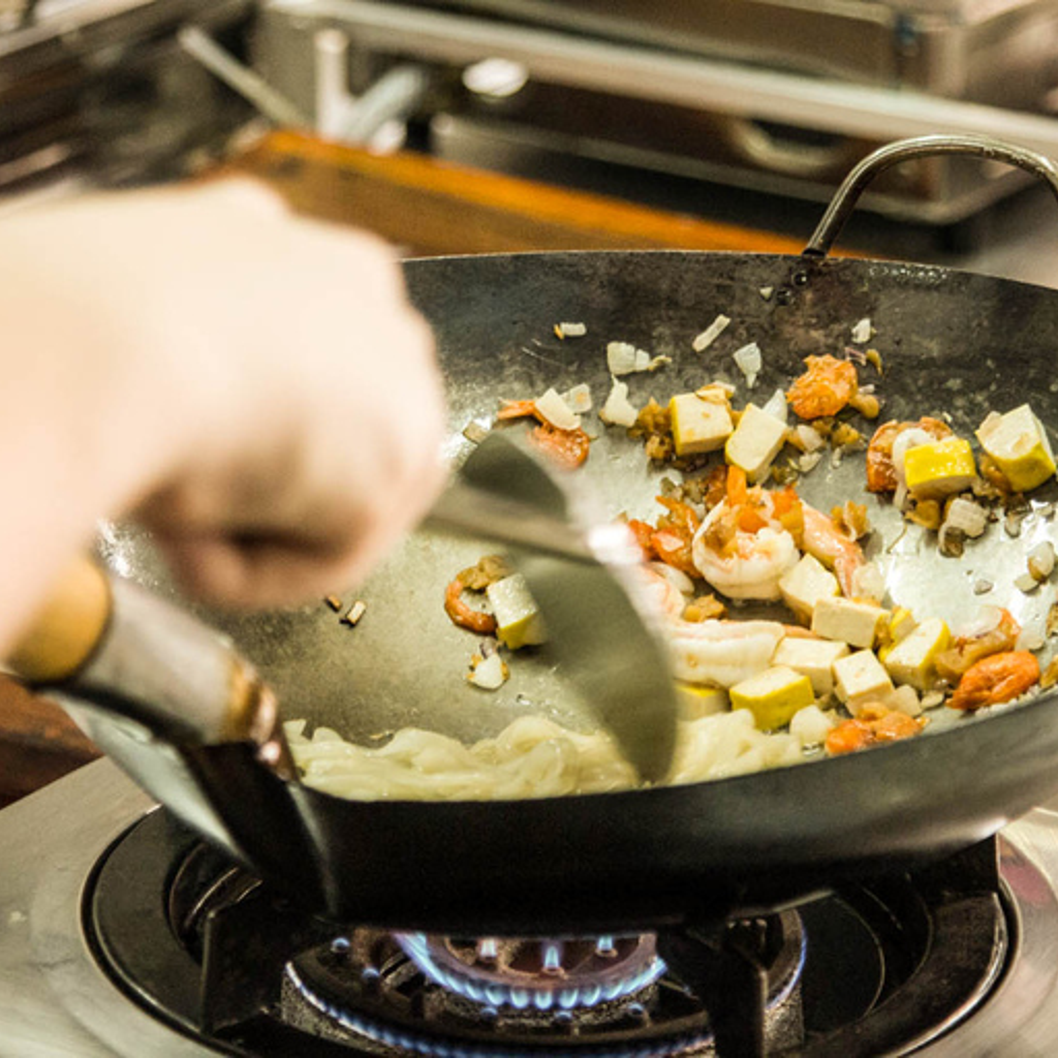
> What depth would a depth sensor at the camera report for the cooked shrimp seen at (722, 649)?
about 32.2 inches
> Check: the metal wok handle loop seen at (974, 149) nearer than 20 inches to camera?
no
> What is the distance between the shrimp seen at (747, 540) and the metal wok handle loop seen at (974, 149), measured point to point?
about 5.5 inches
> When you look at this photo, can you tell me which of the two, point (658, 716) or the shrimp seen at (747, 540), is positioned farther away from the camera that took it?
the shrimp seen at (747, 540)
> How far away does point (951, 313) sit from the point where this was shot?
about 33.3 inches
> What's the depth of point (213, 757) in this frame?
about 24.7 inches
